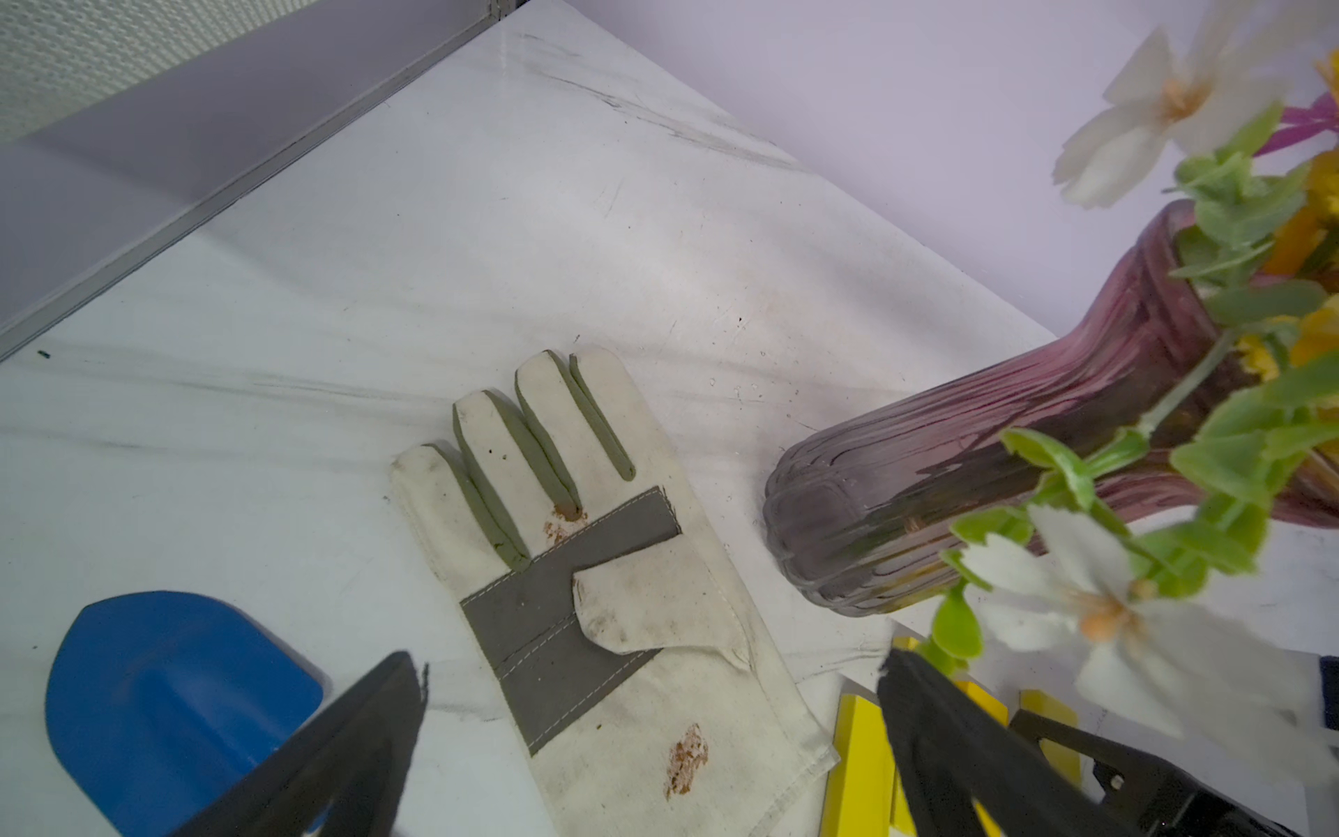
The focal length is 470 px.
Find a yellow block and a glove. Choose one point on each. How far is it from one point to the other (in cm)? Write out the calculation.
Yellow block: pixel (858, 800), depth ~ 24.2 cm
Glove: pixel (671, 734), depth ~ 23.7 cm
Gap across the image ~ 10.2 cm
Depth gap = 24.2 - 23.7 = 0.5 cm
Straight-line distance = sqrt(gap across the image**2 + depth gap**2) = sqrt(10.2**2 + 0.5**2) = 10.2 cm
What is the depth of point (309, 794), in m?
0.066
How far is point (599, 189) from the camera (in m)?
0.375
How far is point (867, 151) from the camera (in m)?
0.451
